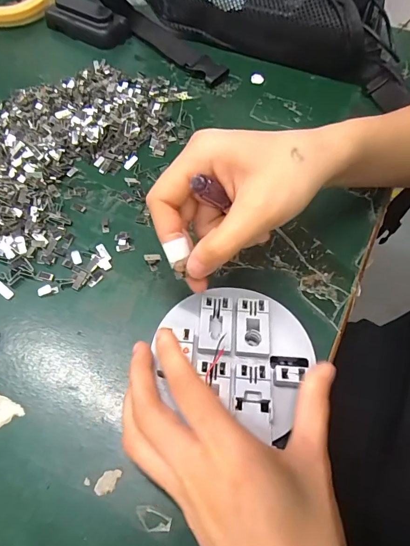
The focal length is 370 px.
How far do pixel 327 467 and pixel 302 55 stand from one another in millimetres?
402

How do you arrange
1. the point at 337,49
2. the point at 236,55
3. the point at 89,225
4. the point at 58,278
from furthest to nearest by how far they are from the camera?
the point at 236,55
the point at 337,49
the point at 89,225
the point at 58,278

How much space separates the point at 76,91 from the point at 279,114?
0.212 m

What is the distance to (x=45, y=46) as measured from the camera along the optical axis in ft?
1.471

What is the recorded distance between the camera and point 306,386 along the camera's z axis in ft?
0.661

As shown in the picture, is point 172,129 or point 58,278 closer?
point 58,278

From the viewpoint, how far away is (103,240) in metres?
0.293

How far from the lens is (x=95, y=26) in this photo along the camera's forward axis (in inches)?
17.12

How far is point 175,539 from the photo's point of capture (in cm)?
19.4

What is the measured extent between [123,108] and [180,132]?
6.3 cm

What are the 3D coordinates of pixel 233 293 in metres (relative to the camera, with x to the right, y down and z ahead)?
(0.020, 0.015, 0.258)

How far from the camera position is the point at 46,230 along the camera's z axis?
0.295 metres

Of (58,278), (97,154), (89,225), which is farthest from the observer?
(97,154)

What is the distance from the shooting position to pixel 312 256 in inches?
11.57

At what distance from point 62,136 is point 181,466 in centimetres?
30.5

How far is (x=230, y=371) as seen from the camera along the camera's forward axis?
0.223 meters

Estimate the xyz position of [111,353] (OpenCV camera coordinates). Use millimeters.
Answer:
(-64, 56, 249)

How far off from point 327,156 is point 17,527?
0.263 metres

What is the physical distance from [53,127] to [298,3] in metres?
0.271

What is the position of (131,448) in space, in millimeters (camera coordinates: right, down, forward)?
(-38, 90, 186)

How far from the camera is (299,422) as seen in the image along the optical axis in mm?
189

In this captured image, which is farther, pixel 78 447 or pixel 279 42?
pixel 279 42

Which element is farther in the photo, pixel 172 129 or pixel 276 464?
pixel 172 129
